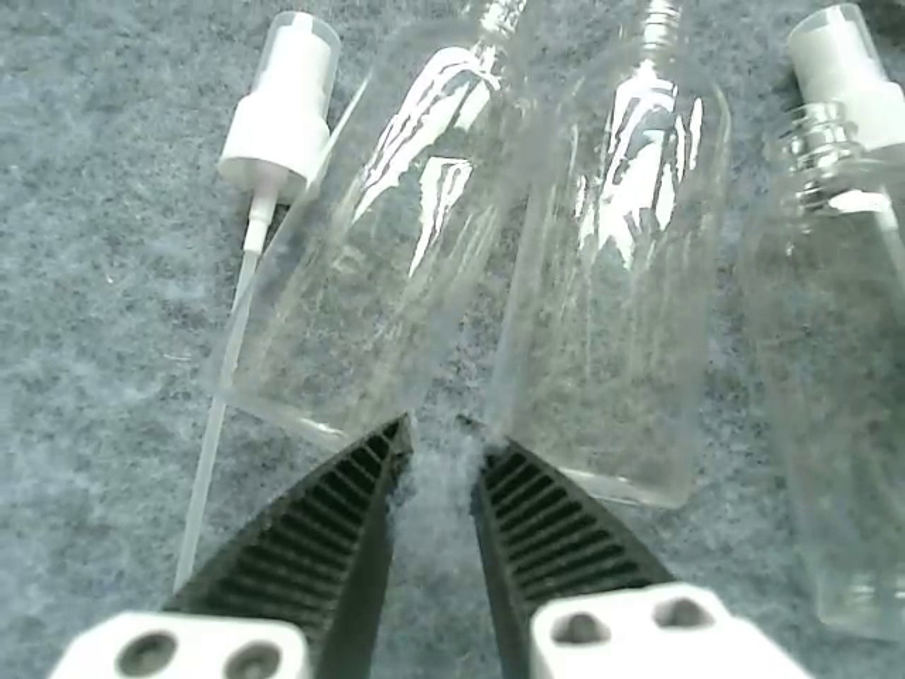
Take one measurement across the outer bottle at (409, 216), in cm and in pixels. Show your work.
Real span: about 4.4 cm
Opposite edges: (326, 176), (486, 254)
Apparent span = sqrt((486 - 326)^2 + (254 - 176)^2) = 178 px
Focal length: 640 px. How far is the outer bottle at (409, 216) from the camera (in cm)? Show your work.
Distance = focal length * real span / apparent span = 640 * 4.4 / 178 = 15.8 cm
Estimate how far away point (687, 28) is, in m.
0.173
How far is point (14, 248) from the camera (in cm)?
15.5
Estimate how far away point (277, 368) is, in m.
0.150
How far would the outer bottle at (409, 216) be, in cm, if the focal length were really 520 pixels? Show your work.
Distance = focal length * real span / apparent span = 520 * 4.4 / 178 = 12.9 cm
